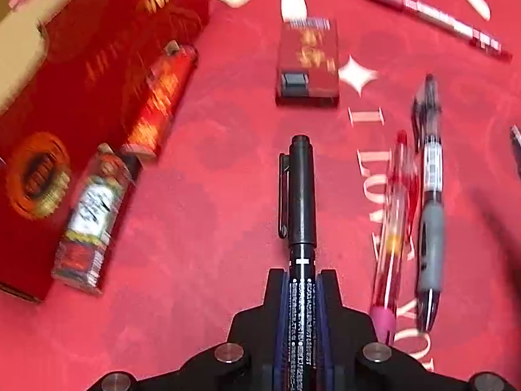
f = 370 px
Suppose two grippers wait at opposite side edges of the image. Which one, left or right, has the longer reach to the red carton at (x=83, y=69)?
Answer: Right
Sharing only one half of the picture, left or right, which half would mostly show the red carton at (x=83, y=69)?
Answer: Left
